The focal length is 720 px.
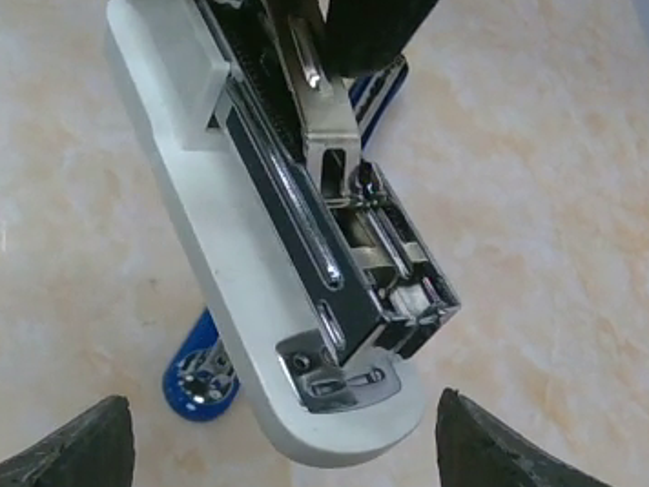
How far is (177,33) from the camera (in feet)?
0.416

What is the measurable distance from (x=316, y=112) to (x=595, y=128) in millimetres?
556

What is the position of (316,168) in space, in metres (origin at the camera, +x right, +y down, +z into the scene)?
(-0.001, -0.011, 0.112)

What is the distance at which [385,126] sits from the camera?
502 millimetres

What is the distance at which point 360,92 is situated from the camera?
46.9 cm

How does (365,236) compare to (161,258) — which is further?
(161,258)

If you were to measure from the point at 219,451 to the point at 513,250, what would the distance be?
263 millimetres

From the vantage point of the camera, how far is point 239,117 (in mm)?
119

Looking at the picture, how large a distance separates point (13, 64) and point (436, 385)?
301 mm

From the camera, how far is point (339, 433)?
0.333 ft

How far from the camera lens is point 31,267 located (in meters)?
0.348

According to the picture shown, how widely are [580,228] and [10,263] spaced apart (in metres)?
0.406

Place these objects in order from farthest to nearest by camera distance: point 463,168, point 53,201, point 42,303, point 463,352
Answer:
point 463,168, point 463,352, point 53,201, point 42,303

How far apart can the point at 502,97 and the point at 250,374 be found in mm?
512

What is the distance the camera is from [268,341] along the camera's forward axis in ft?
0.354

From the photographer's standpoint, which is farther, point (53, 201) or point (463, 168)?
point (463, 168)

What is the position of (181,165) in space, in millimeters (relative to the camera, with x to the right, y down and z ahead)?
(-25, -13, 125)

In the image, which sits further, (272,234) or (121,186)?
(121,186)

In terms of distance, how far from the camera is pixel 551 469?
0.102 meters

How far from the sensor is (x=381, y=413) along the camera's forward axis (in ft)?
0.345

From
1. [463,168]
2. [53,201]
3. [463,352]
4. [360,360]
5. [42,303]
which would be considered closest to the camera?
[360,360]

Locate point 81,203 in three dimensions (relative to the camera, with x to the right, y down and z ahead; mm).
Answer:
(-128, -21, 374)
